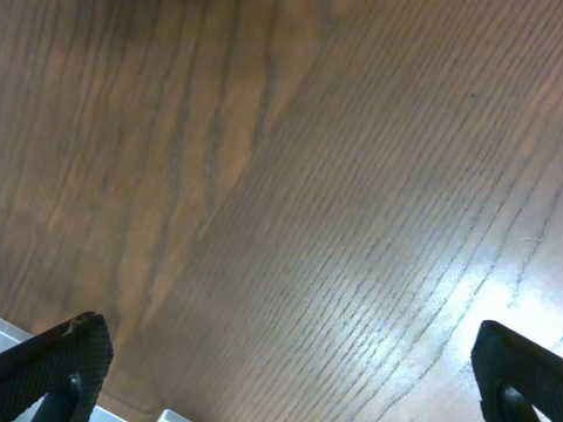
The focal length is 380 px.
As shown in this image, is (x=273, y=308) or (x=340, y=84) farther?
(x=273, y=308)

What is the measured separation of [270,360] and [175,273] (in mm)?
82

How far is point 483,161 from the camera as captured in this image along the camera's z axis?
0.650ft

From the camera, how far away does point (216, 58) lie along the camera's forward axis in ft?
0.660

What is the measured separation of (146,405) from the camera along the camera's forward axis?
265 mm

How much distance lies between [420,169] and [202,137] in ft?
0.396

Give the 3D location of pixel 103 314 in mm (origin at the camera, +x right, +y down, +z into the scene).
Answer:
(-117, 68, 250)

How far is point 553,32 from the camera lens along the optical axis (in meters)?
0.179

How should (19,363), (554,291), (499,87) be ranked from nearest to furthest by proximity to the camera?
1. (19,363)
2. (499,87)
3. (554,291)

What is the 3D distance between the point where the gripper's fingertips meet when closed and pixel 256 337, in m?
0.153

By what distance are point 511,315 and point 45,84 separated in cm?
29.9

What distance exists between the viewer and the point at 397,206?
0.687ft

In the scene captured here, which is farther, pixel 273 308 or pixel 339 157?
pixel 273 308

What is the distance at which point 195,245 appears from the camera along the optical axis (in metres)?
0.230

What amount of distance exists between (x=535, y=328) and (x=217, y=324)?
190 millimetres

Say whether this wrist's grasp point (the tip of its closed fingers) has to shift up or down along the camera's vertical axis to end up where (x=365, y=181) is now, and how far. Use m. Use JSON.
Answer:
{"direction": "up", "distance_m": 0.051}

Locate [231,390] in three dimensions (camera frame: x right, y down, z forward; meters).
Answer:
(-0.033, 0.120, 0.253)

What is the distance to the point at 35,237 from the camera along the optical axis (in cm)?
24.2

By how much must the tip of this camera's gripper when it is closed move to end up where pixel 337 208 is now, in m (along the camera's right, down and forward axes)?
(0.030, -0.036, 0.119)

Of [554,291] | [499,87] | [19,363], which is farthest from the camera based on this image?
[554,291]

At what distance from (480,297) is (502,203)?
0.056 meters

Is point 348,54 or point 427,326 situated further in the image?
point 427,326

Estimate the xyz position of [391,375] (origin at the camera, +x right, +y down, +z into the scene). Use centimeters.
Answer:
(6.9, 10.3, 23.6)

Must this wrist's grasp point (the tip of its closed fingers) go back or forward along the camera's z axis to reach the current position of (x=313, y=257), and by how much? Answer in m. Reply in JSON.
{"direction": "forward", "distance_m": 0.128}

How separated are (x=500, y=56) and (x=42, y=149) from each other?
10.10 inches

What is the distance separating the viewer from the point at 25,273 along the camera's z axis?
0.819ft

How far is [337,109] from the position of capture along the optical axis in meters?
0.200
